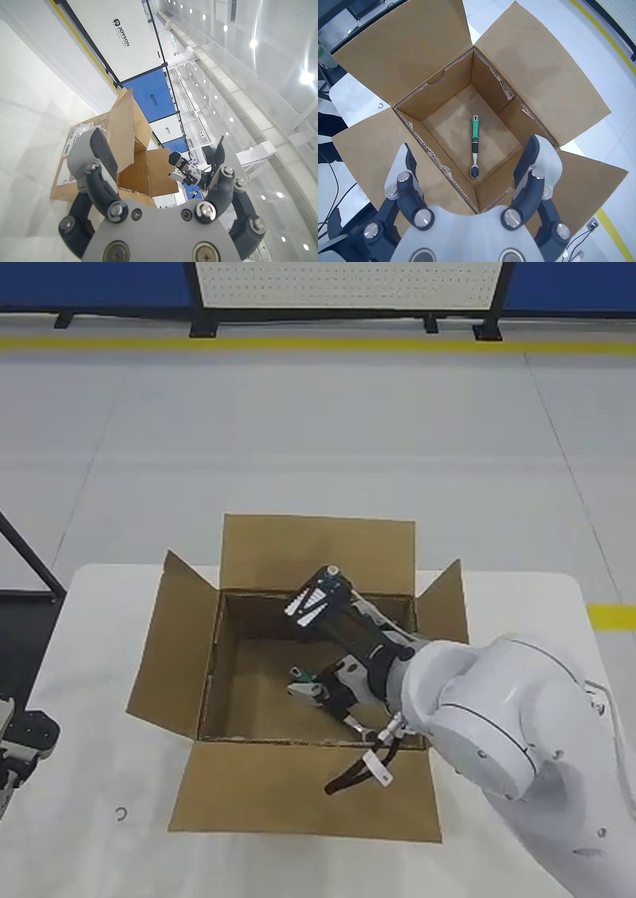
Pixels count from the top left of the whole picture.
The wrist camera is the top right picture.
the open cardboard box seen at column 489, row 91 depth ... 353 mm
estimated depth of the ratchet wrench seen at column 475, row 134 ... 391 mm
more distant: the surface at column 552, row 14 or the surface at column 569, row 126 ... The surface at column 552, row 14
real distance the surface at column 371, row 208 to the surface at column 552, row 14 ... 2436 mm
